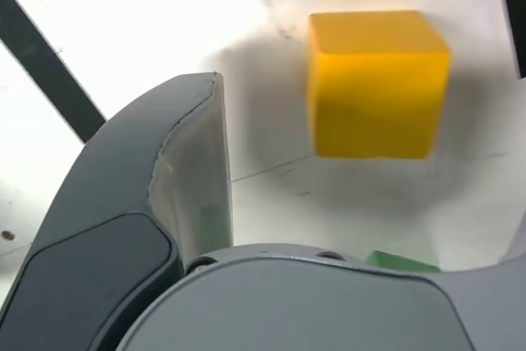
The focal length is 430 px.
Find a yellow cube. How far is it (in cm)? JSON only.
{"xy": [377, 63], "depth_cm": 13.0}
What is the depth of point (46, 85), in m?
0.198
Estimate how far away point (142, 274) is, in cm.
6.5
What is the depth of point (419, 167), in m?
0.196
